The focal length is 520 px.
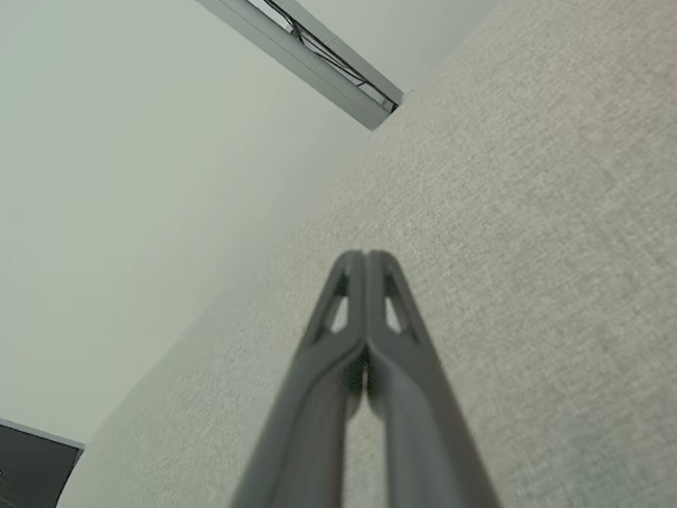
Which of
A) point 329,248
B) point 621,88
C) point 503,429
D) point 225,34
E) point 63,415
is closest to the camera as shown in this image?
point 503,429

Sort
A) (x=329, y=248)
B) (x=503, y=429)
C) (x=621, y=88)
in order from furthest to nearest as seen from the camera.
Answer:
(x=329, y=248) > (x=621, y=88) > (x=503, y=429)

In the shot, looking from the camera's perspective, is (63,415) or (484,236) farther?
(63,415)

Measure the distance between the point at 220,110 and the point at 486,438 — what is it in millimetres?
614

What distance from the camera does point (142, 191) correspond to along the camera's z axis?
764mm

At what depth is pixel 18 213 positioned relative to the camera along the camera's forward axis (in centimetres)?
78.6

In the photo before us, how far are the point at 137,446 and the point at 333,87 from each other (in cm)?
47.2

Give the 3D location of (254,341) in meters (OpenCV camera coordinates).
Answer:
(-0.057, 0.059, 0.358)

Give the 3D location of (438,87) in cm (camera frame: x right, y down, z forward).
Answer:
(6.8, -11.4, 34.0)

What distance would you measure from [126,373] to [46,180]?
43.2 centimetres

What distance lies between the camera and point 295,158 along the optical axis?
0.730 metres

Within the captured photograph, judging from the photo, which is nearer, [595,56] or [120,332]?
[595,56]

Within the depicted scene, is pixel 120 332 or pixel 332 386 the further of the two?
pixel 120 332

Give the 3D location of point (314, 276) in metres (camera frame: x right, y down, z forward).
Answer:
(-0.015, 0.014, 0.331)

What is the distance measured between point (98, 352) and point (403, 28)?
784 millimetres

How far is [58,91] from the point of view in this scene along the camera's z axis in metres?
0.670

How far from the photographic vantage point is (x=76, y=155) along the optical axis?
28.62 inches

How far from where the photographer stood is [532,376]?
6.37 inches

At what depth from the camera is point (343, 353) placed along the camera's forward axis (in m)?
0.076

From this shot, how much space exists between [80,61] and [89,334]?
0.506 m

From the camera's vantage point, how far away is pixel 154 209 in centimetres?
78.3

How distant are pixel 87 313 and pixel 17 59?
0.439 m

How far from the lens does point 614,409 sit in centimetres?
13.7
